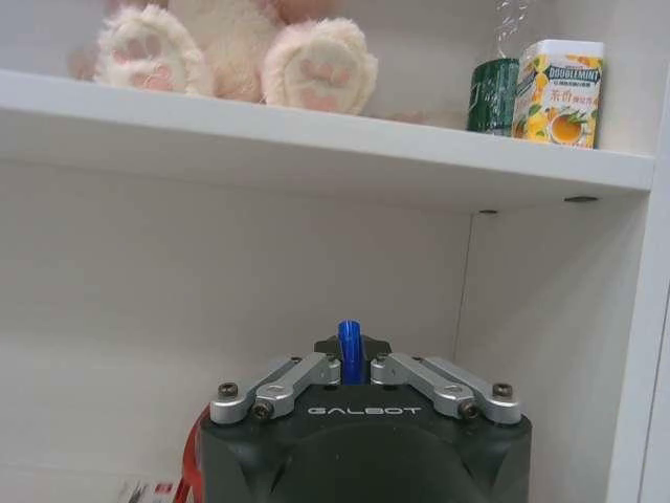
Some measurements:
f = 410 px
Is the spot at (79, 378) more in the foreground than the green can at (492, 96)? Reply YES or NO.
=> NO
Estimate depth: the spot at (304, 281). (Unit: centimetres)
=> 44.5cm
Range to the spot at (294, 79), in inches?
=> 9.5in
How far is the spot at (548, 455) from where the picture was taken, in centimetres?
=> 28.0cm
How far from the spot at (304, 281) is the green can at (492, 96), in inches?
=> 9.9in
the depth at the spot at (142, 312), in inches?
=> 17.2in
